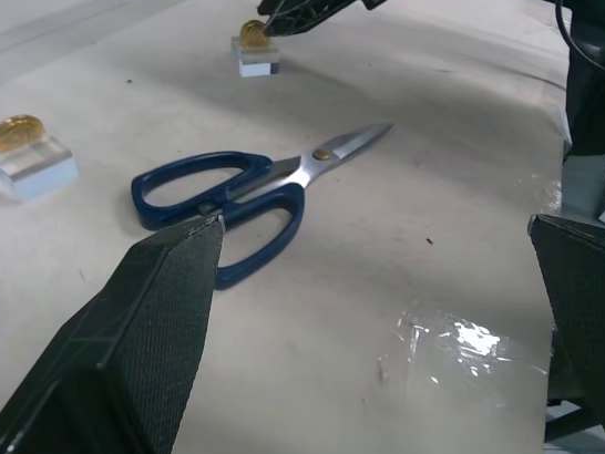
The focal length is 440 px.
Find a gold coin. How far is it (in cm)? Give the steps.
Pixel: (18, 131)
Edges: (11, 118), (21, 146)
Size in the image = √((21 - 11)² + (146 - 118)²) = 30 px
True size ≈ 1.6 cm
Distance from the camera = focal length · true size / size in the image = 440 · 1.6 / 30 = 23.5 cm
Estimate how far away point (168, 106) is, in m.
0.288
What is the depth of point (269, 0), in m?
0.314
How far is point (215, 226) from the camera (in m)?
0.099
